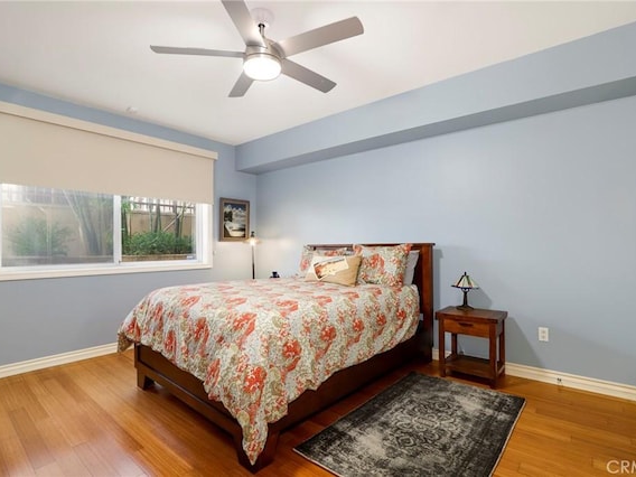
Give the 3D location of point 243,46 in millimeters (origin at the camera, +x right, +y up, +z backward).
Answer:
(-554, 1426, -2461)

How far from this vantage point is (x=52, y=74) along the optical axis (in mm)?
2770

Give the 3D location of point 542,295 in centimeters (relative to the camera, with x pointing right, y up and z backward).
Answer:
(188, -47, -282)

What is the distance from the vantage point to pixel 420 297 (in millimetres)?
3305

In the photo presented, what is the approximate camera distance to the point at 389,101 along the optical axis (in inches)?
130

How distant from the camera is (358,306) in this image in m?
2.44

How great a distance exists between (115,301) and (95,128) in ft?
6.05

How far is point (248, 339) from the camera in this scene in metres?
1.71

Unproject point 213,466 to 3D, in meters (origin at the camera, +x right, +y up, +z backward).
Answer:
(-0.55, -1.19, -1.73)

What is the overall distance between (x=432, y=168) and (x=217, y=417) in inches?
115

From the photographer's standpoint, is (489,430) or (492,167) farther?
(492,167)

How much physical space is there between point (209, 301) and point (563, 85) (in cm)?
293

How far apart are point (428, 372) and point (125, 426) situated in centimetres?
237

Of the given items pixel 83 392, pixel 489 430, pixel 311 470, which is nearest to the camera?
pixel 311 470

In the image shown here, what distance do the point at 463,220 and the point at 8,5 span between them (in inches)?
147

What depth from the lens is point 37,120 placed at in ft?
10.0

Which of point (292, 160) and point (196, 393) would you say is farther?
point (292, 160)

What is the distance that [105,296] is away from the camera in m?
3.54

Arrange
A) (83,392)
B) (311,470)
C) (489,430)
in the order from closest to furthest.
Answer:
1. (311,470)
2. (489,430)
3. (83,392)

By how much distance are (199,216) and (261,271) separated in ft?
4.01

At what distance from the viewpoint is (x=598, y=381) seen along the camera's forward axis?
2579 millimetres

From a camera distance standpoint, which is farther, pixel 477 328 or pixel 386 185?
pixel 386 185

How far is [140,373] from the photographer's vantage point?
2.65m
